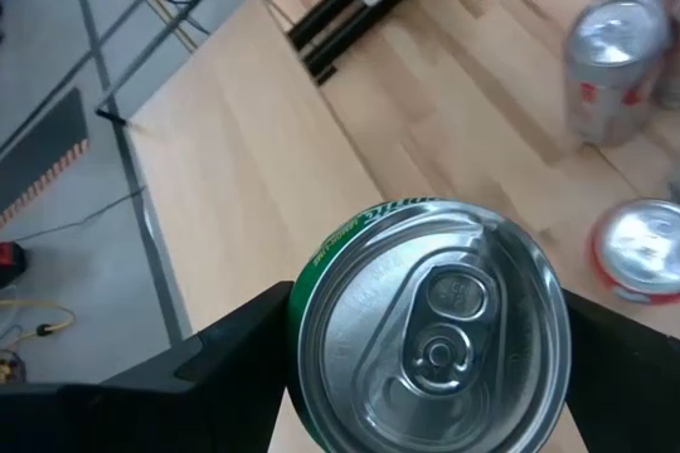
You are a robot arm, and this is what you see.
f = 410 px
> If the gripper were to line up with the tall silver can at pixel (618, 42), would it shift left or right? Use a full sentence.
Horizontally, the tall silver can at pixel (618, 42) is offset from the gripper to the right.
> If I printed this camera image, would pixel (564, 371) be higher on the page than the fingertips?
No.
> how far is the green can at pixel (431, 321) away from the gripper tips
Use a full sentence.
The green can at pixel (431, 321) sits 3.2 centimetres from the gripper's fingertips.
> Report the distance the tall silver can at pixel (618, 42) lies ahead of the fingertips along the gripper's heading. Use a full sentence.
The fingertips would draw even with the tall silver can at pixel (618, 42) after a forward move of 18.7 centimetres.
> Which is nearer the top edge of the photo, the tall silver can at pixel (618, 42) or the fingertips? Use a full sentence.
The tall silver can at pixel (618, 42) is closer to the top edge than the fingertips.
